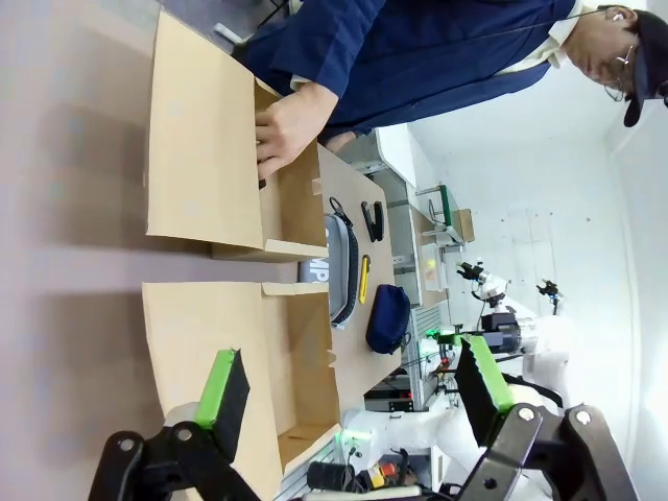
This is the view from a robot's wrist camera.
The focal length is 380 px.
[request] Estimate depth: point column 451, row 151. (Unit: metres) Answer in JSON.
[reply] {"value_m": 3.717}
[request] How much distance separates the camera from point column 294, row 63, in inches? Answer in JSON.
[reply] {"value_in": 18.9}
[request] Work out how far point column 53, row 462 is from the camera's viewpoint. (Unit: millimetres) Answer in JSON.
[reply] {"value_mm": 237}
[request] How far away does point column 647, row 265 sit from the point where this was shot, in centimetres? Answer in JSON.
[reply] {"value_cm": 251.5}
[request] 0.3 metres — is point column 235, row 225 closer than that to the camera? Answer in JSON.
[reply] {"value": false}
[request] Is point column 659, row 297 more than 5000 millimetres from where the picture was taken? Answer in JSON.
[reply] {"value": false}
